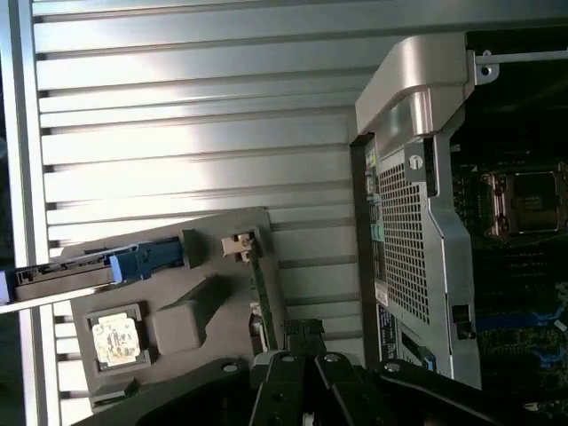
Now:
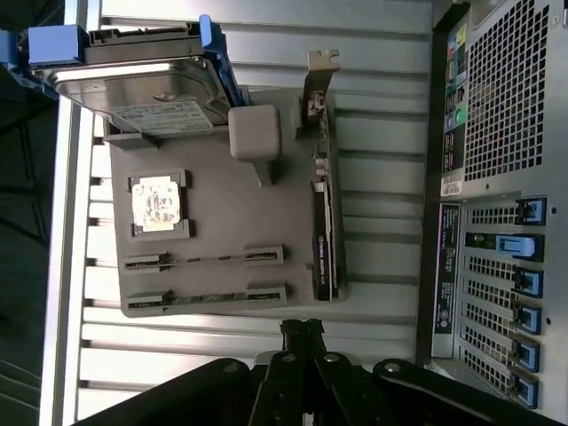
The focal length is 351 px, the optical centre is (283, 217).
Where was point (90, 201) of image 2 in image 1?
[56, 338]
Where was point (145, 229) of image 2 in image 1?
[109, 364]
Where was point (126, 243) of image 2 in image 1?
[94, 378]
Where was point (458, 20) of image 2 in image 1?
[368, 141]
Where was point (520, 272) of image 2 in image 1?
hidden
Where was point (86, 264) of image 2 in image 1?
[60, 397]
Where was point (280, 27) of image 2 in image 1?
[211, 154]
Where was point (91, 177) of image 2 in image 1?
[54, 316]
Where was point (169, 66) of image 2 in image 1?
[91, 292]
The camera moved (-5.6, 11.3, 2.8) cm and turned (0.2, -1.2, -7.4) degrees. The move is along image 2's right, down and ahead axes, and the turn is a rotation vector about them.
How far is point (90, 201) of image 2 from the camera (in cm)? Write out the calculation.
In image 1: (56, 338)
Lens distortion: small
Without the rotation = (56, 338) rotated by (-0.2, 1.2, 7.4) degrees = (53, 308)
Shift in y = 308 - 201 = 107 px
Pixels from centre = 308 - 217 = 91 px
Depth = (focal length × move down - pixels from centre × move ahead) / shift = (351 × 11.3 - 91 × 2.8) / 107 = (3966.3 - 254.8) / 107 = 3711.5 / 107 = 34.7 cm
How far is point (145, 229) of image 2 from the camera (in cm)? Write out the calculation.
In image 1: (109, 364)
Lens distortion: small
Without the rotation = (109, 364) rotated by (-0.2, 1.2, 7.4) degrees = (101, 341)
Shift in y = 341 - 229 = 112 px
Pixels from centre = 341 - 217 = 124 px
Depth = (focal length × move down - pixels from centre × move ahead) / shift = (351 × 11.3 - 124 × 2.8) / 112 = (3966.3 - 347.2) / 112 = 3619.1 / 112 = 32.3 cm
